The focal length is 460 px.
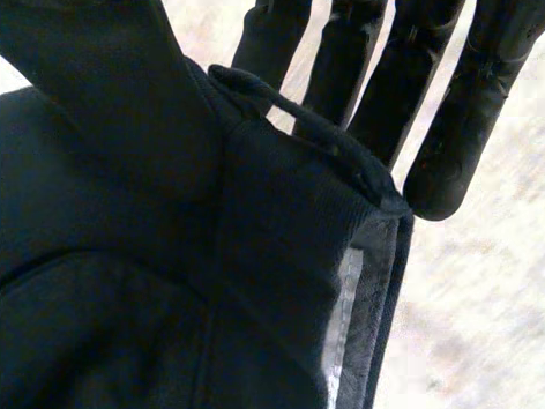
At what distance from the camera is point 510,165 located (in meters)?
0.549

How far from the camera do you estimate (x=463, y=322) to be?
0.577m

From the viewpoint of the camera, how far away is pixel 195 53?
71.3 cm

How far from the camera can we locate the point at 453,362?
0.584 m

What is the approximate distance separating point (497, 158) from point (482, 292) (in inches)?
6.73

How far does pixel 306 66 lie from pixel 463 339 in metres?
0.427

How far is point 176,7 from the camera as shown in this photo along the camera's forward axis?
2.376 ft

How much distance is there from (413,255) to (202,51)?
0.439 metres

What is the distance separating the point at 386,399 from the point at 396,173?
0.311m

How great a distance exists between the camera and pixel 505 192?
55.3 cm

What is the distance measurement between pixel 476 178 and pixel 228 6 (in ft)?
1.440

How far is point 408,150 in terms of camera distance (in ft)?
1.951

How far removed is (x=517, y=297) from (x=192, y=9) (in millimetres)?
623

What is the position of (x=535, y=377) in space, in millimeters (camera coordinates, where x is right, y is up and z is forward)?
(327, -215, 547)

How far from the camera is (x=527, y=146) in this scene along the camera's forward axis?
0.541 meters

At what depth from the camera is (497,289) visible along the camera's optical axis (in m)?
0.560

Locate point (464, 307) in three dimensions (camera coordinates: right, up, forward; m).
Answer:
(0.249, -0.134, 0.576)

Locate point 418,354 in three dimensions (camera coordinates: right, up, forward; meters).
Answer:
(0.197, -0.201, 0.601)
